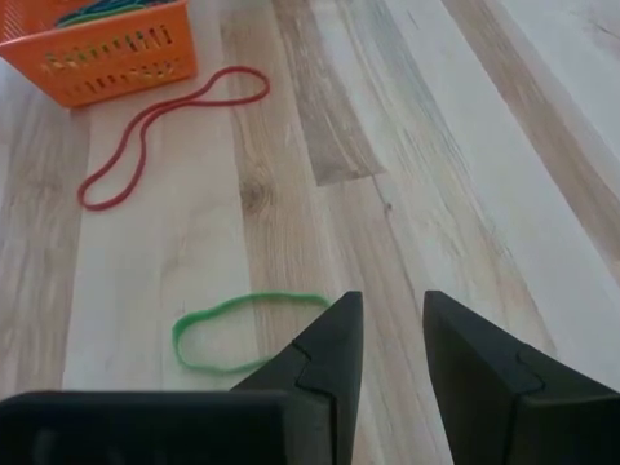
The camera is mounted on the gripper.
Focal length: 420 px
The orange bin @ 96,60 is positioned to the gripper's left.
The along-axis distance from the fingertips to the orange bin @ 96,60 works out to 0.178 metres.
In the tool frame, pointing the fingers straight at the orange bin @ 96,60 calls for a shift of 0.168 metres left and 0.067 metres up.
